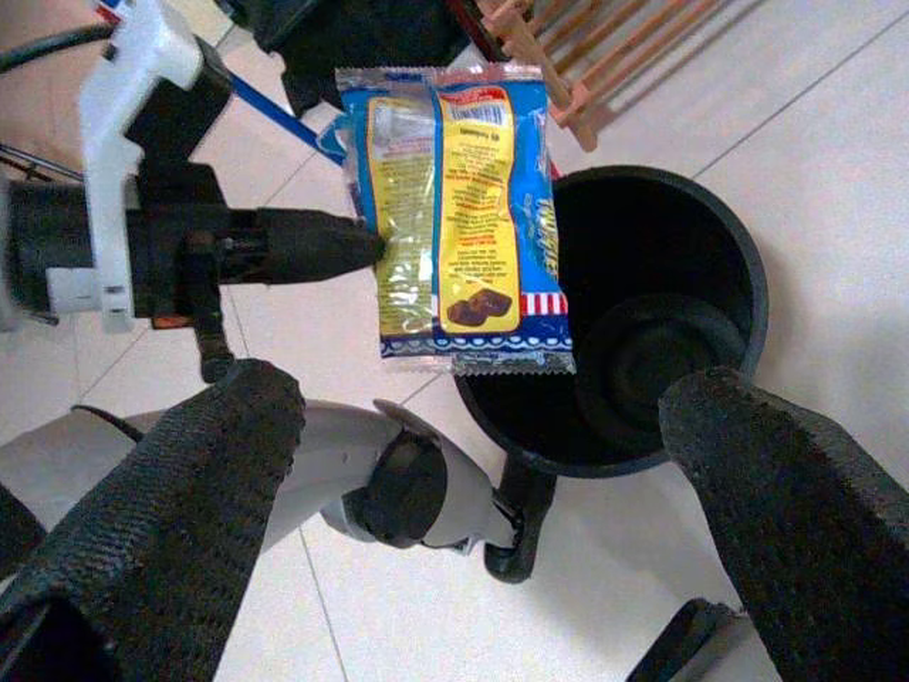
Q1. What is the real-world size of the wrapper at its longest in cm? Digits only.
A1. 14.7

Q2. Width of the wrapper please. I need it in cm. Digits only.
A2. 9.0

